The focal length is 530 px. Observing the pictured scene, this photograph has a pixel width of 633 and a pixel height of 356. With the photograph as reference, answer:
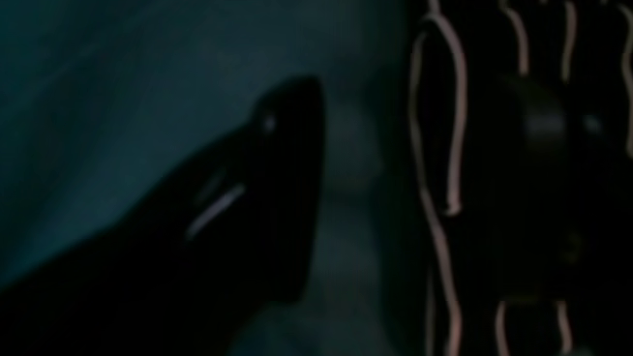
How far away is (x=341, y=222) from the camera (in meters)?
0.172

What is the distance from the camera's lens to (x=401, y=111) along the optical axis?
17.3cm

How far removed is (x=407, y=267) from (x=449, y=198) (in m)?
0.033

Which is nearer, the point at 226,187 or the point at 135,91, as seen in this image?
the point at 226,187

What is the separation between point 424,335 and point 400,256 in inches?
1.17

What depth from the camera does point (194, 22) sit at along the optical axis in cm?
15.9

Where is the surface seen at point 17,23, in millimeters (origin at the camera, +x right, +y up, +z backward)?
(-75, 40, -151)

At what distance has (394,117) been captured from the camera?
0.172 metres

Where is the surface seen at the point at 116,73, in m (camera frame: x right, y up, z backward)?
(-0.053, 0.029, -0.156)

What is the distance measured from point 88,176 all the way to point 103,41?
0.121 ft

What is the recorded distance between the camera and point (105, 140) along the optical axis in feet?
0.517

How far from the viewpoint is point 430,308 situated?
0.569ft

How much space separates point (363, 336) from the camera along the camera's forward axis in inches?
6.98

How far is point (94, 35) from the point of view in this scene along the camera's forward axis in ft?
0.507

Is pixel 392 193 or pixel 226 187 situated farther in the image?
pixel 392 193

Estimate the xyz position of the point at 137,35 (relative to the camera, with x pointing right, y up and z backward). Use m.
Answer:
(-0.048, 0.040, -0.156)

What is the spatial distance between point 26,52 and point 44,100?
0.50 inches

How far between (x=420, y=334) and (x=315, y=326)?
37 millimetres

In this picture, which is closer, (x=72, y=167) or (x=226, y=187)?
(x=226, y=187)

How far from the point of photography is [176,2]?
15.7 centimetres
